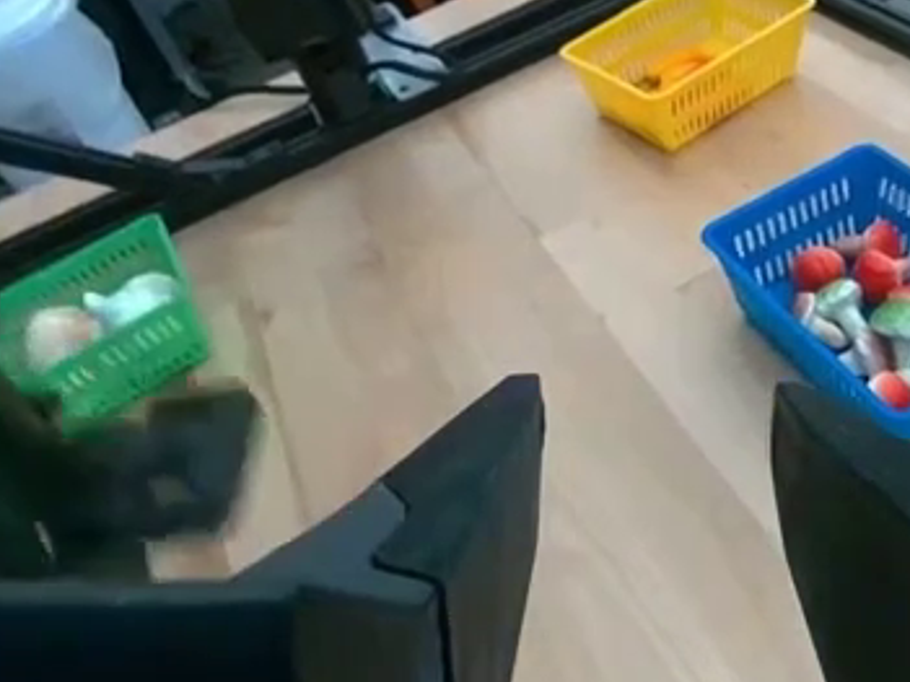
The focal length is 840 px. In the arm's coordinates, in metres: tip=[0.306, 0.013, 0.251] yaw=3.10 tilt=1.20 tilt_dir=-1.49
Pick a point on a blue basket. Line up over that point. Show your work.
Blue basket: pixel (859, 188)
Where the gripper would land: below the image
Gap right in the image ~ 0.076 m
Gap up in the image ~ 0.303 m
Image right, in the arm's axes = (cos(yaw), sin(yaw)) = (cos(3.10), sin(3.10)) = (-0.999, 0.042)
Image up, in the arm's axes = (-sin(yaw), cos(yaw)) = (-0.042, -0.999)
Move = gap right * image right + gap up * image up = 0.076 * (-0.999, 0.042) + 0.303 * (-0.042, -0.999) = (-0.089, -0.300) m
New position = tip + move = (0.306, 0.013) + (-0.089, -0.300) = (0.217, -0.287) m
Length of the move = sqrt((-0.089)**2 + (-0.300)**2) = 0.313 m
Already lined up (within 0.02 m)? 0.313 >= 0.02, so no
